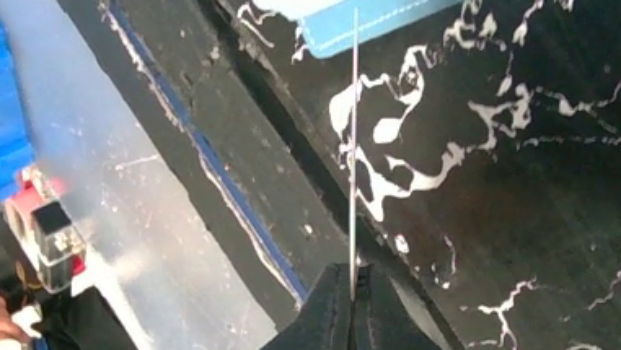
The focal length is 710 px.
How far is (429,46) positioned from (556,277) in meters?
0.07

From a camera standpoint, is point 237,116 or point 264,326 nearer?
point 237,116

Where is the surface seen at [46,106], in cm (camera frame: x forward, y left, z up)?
(56.2, 20.2, 5.3)

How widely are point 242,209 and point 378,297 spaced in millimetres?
211

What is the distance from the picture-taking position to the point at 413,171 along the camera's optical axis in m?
0.20

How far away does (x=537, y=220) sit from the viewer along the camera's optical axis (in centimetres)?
17.0

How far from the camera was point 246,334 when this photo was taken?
1.356 feet

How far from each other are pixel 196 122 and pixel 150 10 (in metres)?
0.05

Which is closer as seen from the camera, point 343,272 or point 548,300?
point 343,272

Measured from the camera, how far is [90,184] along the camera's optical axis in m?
0.57

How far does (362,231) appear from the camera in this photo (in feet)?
0.83

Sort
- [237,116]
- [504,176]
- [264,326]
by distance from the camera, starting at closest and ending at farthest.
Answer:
[504,176] < [237,116] < [264,326]

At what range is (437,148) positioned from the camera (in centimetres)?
18.9

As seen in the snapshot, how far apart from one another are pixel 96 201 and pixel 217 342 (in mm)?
170

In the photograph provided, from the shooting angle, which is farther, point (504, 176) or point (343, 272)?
point (504, 176)

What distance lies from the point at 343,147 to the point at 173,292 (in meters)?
0.32

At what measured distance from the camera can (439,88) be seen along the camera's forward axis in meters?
0.18

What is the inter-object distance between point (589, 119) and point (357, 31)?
0.07 m

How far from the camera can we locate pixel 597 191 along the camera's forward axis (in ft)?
0.49

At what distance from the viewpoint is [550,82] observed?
0.482 ft

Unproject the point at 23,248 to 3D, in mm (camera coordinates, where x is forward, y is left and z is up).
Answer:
(952, 373, -96)

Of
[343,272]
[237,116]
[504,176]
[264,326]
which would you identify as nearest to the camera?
[343,272]

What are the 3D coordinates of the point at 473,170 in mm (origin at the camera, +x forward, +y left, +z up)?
(180, -42, 1)
